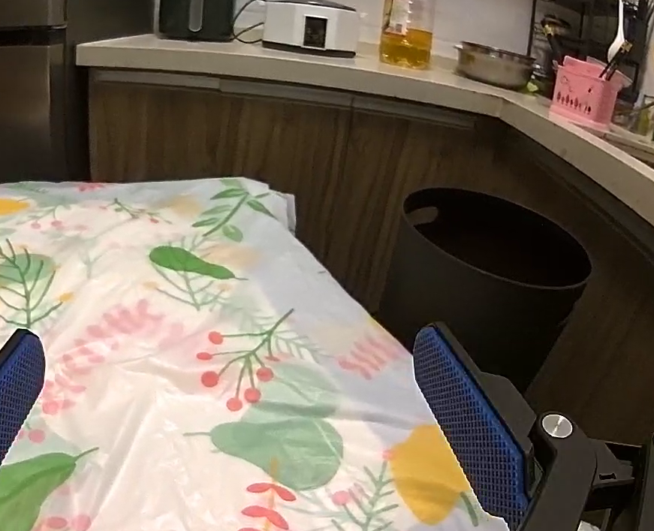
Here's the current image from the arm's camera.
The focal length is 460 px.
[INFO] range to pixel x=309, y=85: 0.935 m.
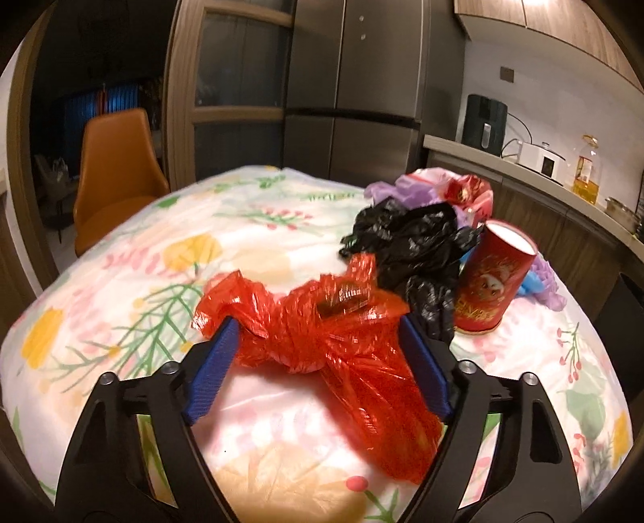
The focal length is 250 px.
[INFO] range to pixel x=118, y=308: 0.139 m.
